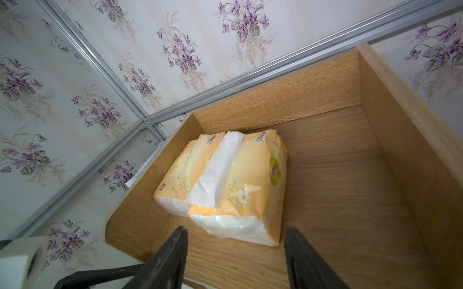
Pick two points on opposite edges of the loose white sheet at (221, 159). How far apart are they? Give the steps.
Actual size ≈ 11.0 cm
Edge pixels: (200, 206), (235, 131)
Apparent size = sqrt((235 - 200)^2 + (206 - 131)^2) = 83 px
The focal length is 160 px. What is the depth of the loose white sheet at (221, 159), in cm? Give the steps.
Distance = focal length * actual size / apparent size = 160 * 11.0 / 83 = 21.2 cm
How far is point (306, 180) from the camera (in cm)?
19.8
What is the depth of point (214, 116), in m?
0.353
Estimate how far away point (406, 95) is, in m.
0.122
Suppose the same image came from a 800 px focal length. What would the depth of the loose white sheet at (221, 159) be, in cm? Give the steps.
Distance = focal length * actual size / apparent size = 800 * 11.0 / 83 = 106.0 cm
